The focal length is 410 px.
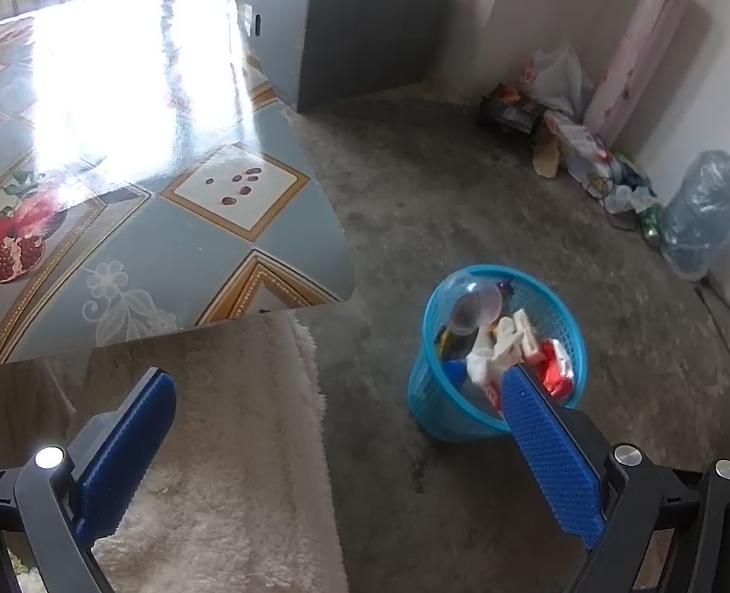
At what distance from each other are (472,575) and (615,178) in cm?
113.4

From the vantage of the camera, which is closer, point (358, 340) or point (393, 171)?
point (358, 340)

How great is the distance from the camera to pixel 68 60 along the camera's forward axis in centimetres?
25.2

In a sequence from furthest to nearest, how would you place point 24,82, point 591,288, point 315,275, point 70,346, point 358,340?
point 591,288 → point 358,340 → point 24,82 → point 315,275 → point 70,346

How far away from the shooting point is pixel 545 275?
0.860m

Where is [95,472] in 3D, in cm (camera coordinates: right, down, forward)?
(-5.2, 3.6, 6.1)

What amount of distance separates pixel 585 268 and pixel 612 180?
1.227 feet

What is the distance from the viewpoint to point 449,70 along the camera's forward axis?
122.7cm

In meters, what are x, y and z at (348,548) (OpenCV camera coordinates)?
(-0.017, 0.356, 0.487)

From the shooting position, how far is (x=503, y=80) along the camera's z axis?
121.1 centimetres

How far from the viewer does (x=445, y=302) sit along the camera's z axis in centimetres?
51.4

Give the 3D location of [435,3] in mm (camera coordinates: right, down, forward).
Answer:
(244, -921, 1020)

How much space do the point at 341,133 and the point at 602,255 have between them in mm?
783

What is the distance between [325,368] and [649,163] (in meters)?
1.392

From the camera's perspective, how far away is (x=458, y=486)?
0.565 m

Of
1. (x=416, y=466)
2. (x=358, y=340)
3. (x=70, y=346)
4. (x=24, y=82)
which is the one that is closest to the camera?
(x=70, y=346)

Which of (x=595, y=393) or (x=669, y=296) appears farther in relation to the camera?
(x=669, y=296)

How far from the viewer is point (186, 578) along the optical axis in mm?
138

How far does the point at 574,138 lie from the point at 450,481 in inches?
42.04

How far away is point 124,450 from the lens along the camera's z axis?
7.3 cm

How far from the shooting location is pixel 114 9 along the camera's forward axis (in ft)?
1.112

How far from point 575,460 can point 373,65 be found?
124.7 cm

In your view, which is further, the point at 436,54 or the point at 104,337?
the point at 436,54
